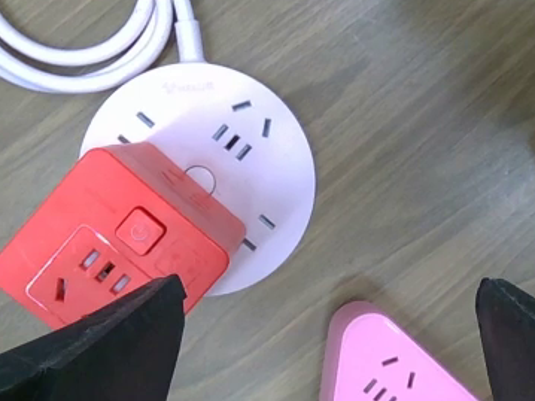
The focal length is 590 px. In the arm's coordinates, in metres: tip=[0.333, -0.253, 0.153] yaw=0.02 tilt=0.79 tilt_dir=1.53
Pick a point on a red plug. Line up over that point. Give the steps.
Red plug: at (125, 222)
Going straight down, the gripper lands at: (322, 229)
Gap right in the picture ≈ -0.065 m
Gap up in the picture ≈ 0.013 m
Picture right, in the arm's axes = (cos(yaw), sin(yaw)) = (cos(0.02), sin(0.02)) = (1.000, 0.020)
Picture up, in the arm's axes = (-sin(yaw), cos(yaw)) = (-0.020, 1.000)
Move = gap right × picture right + gap up × picture up = -0.065 × (1.000, 0.020) + 0.013 × (-0.020, 1.000) = (-0.065, 0.012) m
Target = tip + move = (0.333, -0.253) + (-0.065, 0.012) = (0.268, -0.241) m
Distance to move = √((-0.065)² + 0.012²) = 0.066 m
Lined up before moving (within 0.02 m)? 0.066 ≥ 0.02, so no
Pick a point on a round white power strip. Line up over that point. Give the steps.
Round white power strip: at (221, 125)
Going straight down, the gripper lands at: (322, 229)
Gap right in the picture ≈ -0.042 m
Gap up in the picture ≈ 0.048 m
Picture right, in the arm's axes = (cos(yaw), sin(yaw)) = (cos(0.02), sin(0.02)) = (1.000, 0.020)
Picture up, in the arm's axes = (-sin(yaw), cos(yaw)) = (-0.020, 1.000)
Move = gap right × picture right + gap up × picture up = -0.042 × (1.000, 0.020) + 0.048 × (-0.020, 1.000) = (-0.043, 0.047) m
Target = tip + move = (0.333, -0.253) + (-0.043, 0.047) = (0.290, -0.206) m
Distance to move = √((-0.043)² + 0.047²) = 0.064 m
Lined up before moving (within 0.02 m)? 0.064 ≥ 0.02, so no
